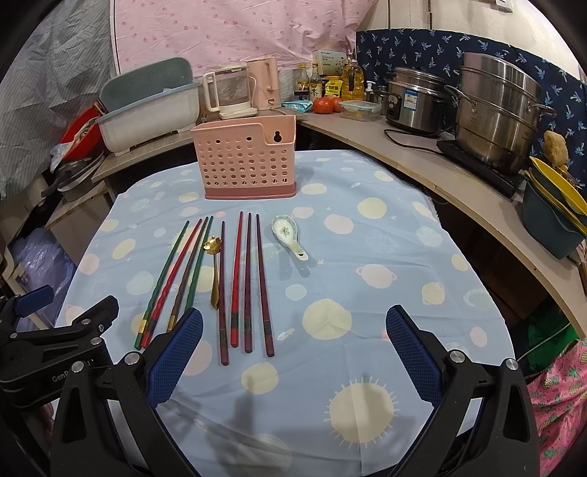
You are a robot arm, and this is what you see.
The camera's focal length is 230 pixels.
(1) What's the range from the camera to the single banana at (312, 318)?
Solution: I can't answer that: there isn't a single banana in the photo.
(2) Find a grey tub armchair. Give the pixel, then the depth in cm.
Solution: The camera can't see the grey tub armchair from here.
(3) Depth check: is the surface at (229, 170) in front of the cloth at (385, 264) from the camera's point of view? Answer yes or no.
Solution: no
